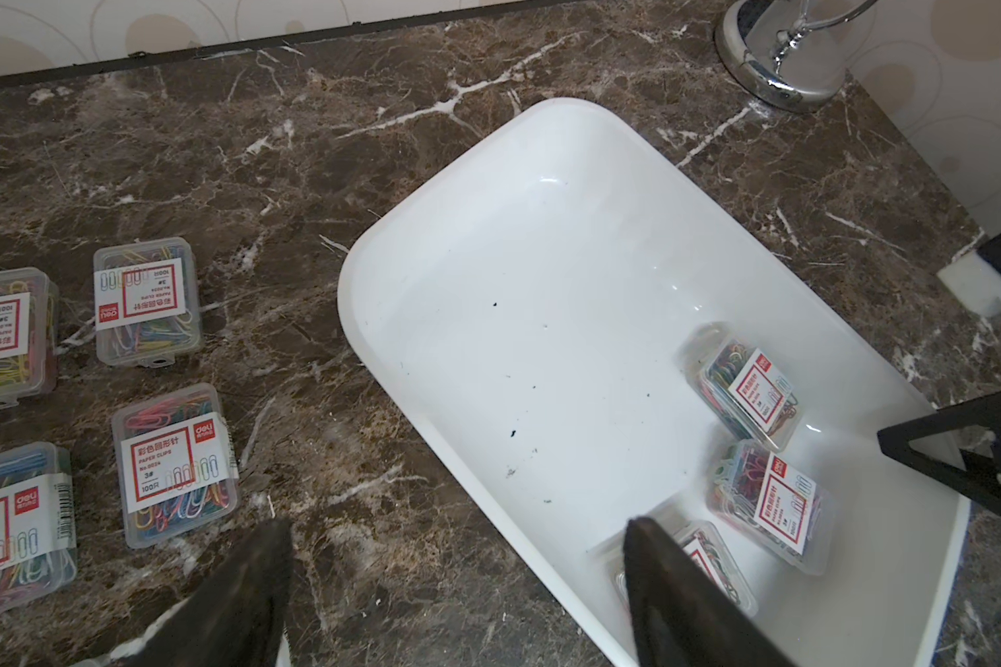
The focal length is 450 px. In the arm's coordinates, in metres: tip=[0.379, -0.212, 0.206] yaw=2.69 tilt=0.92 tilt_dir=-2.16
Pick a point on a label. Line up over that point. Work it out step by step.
Label: pixel (9, 526)
Where the gripper would land: (396, 526)
Error right in the image ≈ -0.189 m
Error up in the image ≈ 0.000 m
Image right, in the arm's axes = (cos(yaw), sin(yaw)) = (cos(2.69), sin(2.69)) = (-0.900, 0.436)
Image up, in the arm's axes = (-sin(yaw), cos(yaw)) = (-0.436, -0.900)
Move = error right · image right + error up · image up = -0.189 · (-0.900, 0.436) + 0.000 · (-0.436, -0.900) = (0.170, -0.082) m
New position = tip + move = (0.379, -0.212) + (0.170, -0.082) = (0.549, -0.294) m
Length of the move = √(0.170² + (-0.082)²) = 0.189 m
Lined up already (within 0.02 m)? 0.189 ≥ 0.02, so no
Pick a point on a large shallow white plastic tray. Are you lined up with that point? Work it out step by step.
Large shallow white plastic tray: pixel (528, 289)
Where the gripper would land: (396, 526)
Error right in the image ≈ 0.089 m
Error up in the image ≈ 0.151 m
Image right, in the arm's axes = (cos(yaw), sin(yaw)) = (cos(2.69), sin(2.69)) = (-0.900, 0.436)
Image up, in the arm's axes = (-sin(yaw), cos(yaw)) = (-0.436, -0.900)
Move = error right · image right + error up · image up = 0.089 · (-0.900, 0.436) + 0.151 · (-0.436, -0.900) = (-0.146, -0.097) m
New position = tip + move = (0.379, -0.212) + (-0.146, -0.097) = (0.233, -0.309) m
Length of the move = √((-0.146)² + (-0.097)²) = 0.175 m
Lined up (within 0.02 m)? 0.175 ≥ 0.02, so no
